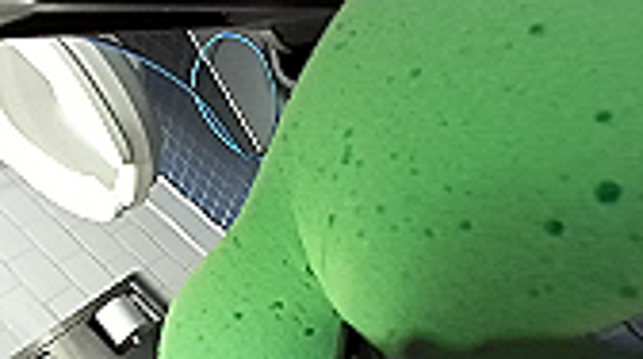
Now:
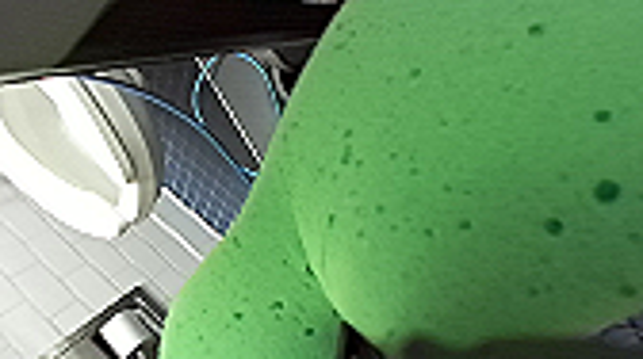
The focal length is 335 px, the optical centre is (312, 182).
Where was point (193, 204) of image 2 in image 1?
[189, 193]
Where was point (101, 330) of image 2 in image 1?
[97, 315]
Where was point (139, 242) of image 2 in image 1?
[136, 230]
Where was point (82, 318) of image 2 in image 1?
[78, 303]
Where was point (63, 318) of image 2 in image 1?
[58, 303]
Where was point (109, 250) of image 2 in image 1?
[105, 237]
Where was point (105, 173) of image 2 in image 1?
[102, 158]
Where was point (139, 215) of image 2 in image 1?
[135, 200]
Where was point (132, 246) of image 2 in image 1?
[128, 233]
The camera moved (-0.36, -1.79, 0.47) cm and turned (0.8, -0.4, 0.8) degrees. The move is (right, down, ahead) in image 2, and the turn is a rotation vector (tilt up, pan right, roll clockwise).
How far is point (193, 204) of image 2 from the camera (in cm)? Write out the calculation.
In image 1: (189, 193)
Lens distortion: small
Without the rotation = (189, 193) rotated by (-0.8, 0.4, -0.8) degrees = (192, 199)
Shift in y = 199 - 204 = -5 px, too small to triangulate
Estimated depth ≈ 119.9 cm
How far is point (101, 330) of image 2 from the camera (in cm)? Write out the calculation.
In image 1: (97, 315)
Lens distortion: small
Without the rotation = (97, 315) rotated by (-0.8, 0.4, -0.8) degrees = (101, 323)
Shift in y = 323 - 330 = -7 px, too small to triangulate
Estimated depth ≈ 89.2 cm
